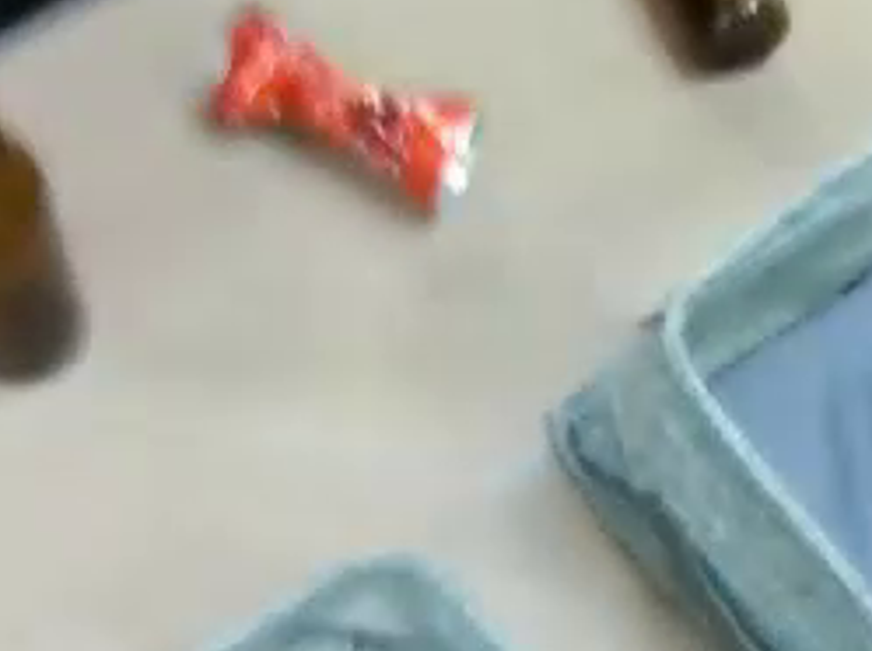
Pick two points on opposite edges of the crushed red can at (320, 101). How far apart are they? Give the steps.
Real size ≈ 11.6 cm
Endpoints: (228, 62), (470, 165)
Size in pixels = sqrt((470 - 228)^2 + (165 - 62)^2) = 263 px
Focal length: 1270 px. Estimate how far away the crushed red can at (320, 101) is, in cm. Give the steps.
Depth = focal length * real size / size in pixels = 1270 * 11.6 / 263 = 56.0 cm
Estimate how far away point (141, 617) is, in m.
0.464
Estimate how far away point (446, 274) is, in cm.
55.1
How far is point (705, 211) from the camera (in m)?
0.591
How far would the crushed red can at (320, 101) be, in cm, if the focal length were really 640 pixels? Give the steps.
Depth = focal length * real size / size in pixels = 640 * 11.6 / 263 = 28.2 cm
